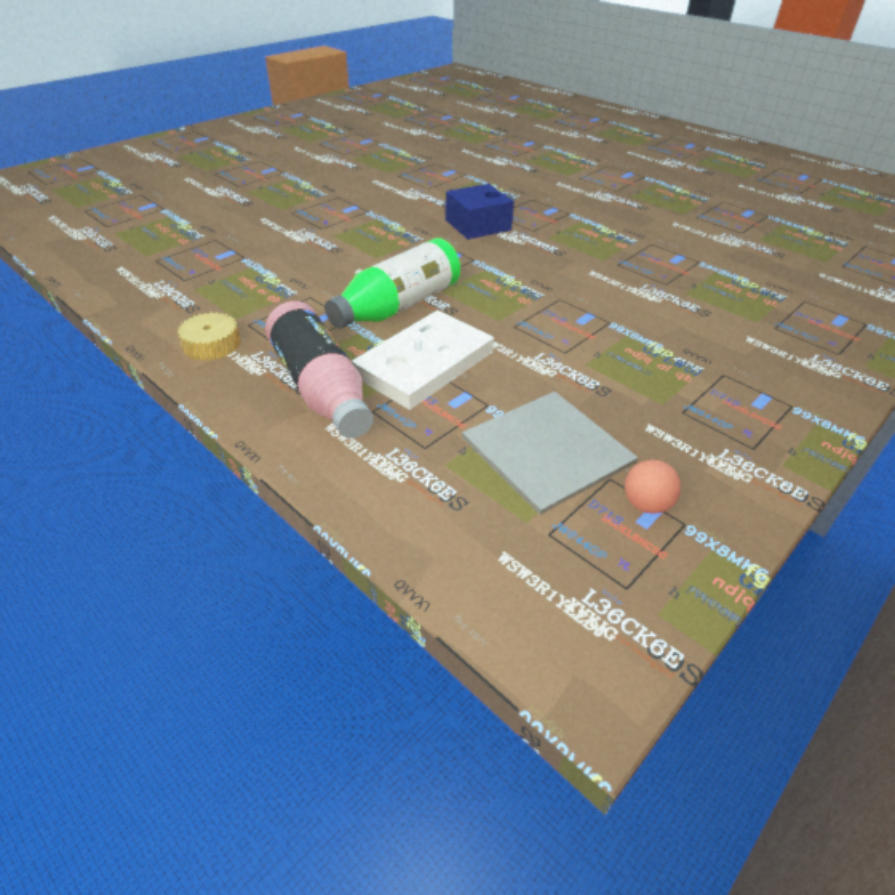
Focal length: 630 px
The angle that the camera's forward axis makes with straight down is 47 deg.
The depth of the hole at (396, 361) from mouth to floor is 0.7 cm.
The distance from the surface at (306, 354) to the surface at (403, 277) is 16.0 cm.
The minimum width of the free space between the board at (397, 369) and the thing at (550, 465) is 5.8 cm.
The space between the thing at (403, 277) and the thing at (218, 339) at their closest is 8.6 cm.
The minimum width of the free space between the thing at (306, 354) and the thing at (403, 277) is 1.6 cm.
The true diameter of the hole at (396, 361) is 2.0 cm.
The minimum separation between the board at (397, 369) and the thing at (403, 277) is 2.9 cm.
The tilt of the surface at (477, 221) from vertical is 0 deg.
